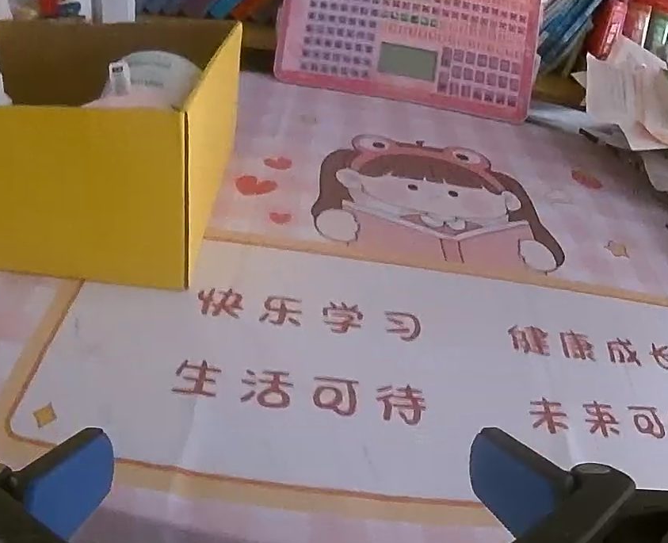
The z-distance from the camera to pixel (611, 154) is 68.7 cm.
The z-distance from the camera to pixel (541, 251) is 46.3 cm.
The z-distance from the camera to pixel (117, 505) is 23.8 cm.
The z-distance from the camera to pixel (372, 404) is 31.1 cm.
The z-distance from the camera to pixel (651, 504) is 8.1 cm.
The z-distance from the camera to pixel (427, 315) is 37.6 cm.
